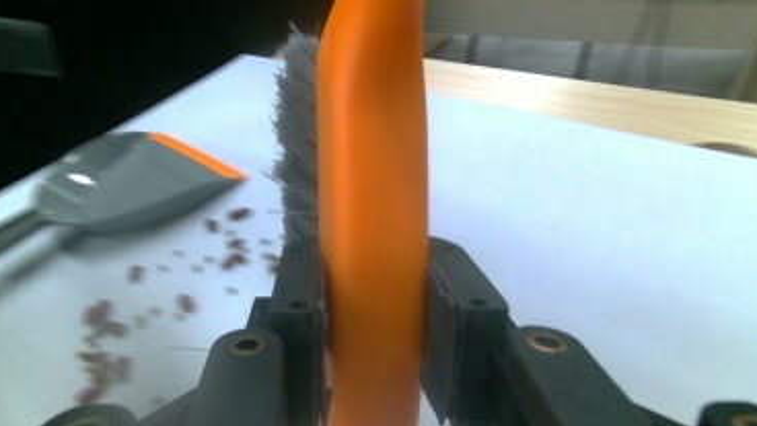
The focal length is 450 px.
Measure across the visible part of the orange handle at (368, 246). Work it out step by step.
True size ~ 2.1 cm
Opposite edges: (322, 247), (427, 246)
Size in pixels = sqrt((427 - 322)**2 + (247 - 246)**2) = 105 px
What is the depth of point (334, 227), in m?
0.089
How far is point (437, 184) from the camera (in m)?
0.329
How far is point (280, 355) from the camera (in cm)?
6.8
